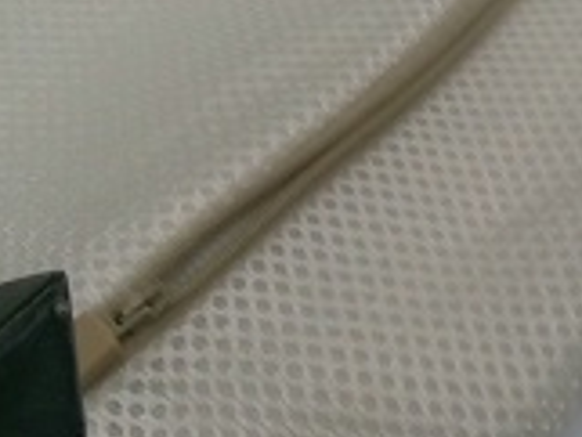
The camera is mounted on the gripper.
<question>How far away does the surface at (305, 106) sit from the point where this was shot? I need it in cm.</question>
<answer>17.0 centimeters</answer>
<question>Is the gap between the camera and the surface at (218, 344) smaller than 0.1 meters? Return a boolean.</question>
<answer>false</answer>
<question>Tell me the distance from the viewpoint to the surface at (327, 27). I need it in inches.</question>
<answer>7.2 inches</answer>
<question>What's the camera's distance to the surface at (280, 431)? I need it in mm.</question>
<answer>137 millimeters</answer>
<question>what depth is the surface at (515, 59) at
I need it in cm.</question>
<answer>17.6 centimeters</answer>
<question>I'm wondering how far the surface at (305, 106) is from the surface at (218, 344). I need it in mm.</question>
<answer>56 millimeters</answer>
